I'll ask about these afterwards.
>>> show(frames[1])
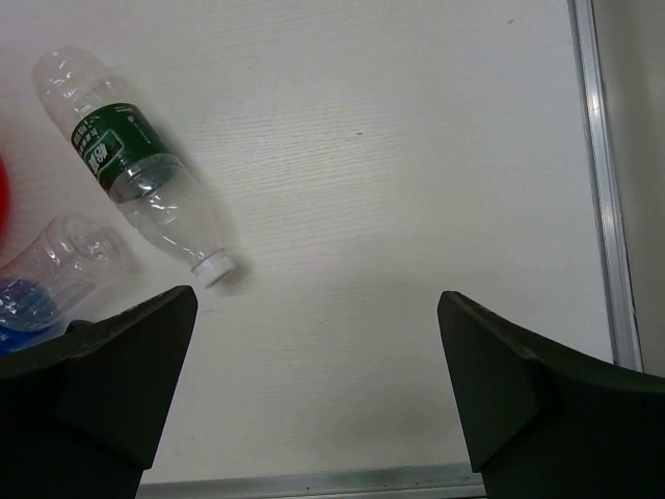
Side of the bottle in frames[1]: left.
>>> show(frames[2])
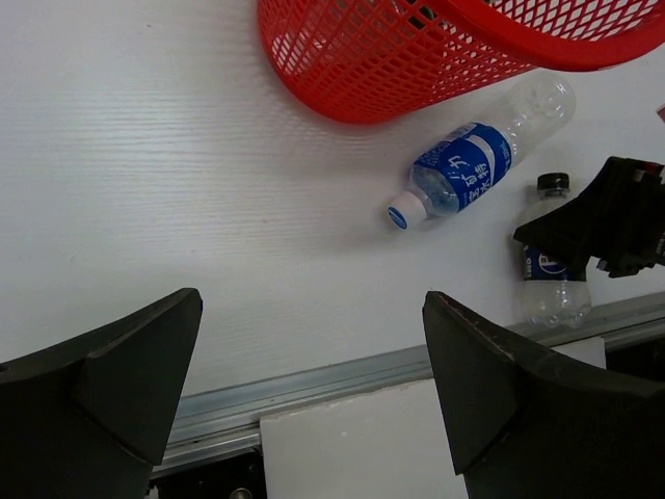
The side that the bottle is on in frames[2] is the right.
